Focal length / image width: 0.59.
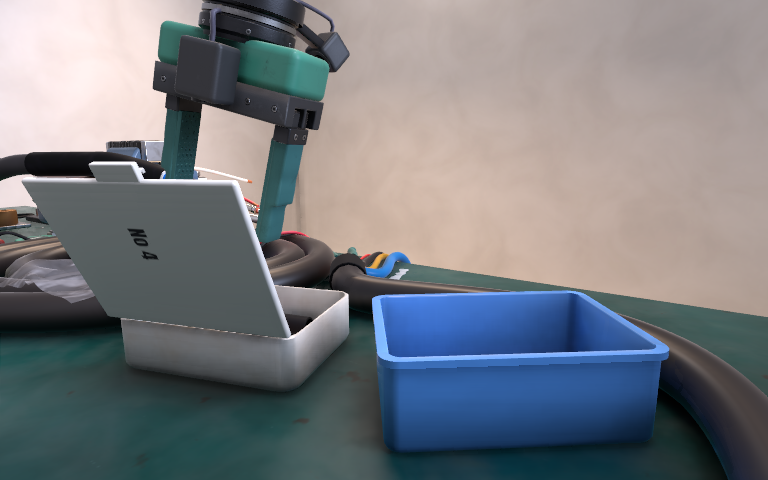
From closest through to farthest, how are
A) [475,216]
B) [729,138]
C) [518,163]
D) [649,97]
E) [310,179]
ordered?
[729,138], [649,97], [518,163], [475,216], [310,179]

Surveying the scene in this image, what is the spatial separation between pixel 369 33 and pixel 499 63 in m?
0.985

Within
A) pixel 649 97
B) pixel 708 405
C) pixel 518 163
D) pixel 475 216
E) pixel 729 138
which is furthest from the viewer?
pixel 475 216

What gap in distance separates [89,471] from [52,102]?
269.9 centimetres

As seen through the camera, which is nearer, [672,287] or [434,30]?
[672,287]

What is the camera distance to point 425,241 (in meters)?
3.209

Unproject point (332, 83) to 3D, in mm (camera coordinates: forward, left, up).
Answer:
(3445, 382, 1160)

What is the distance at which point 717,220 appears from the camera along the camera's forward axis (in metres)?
2.260

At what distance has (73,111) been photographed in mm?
2405

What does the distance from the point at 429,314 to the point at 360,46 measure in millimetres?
3245

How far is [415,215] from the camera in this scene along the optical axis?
10.569 feet

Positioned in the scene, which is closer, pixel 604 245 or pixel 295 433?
pixel 295 433

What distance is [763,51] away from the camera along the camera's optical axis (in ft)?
6.783

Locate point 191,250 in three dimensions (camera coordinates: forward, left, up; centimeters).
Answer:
(26.8, 11.1, -0.6)

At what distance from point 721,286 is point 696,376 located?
2517 millimetres

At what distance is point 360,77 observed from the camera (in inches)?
129.80

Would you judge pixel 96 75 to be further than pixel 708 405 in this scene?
Yes

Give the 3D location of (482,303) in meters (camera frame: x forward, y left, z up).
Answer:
(0.341, -0.072, -0.047)

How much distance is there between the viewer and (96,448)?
0.254 meters

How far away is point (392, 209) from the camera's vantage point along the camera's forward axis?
332.2 centimetres

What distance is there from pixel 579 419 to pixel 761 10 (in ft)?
8.622

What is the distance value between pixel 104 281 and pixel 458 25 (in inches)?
115.21

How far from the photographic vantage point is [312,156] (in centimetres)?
367.1
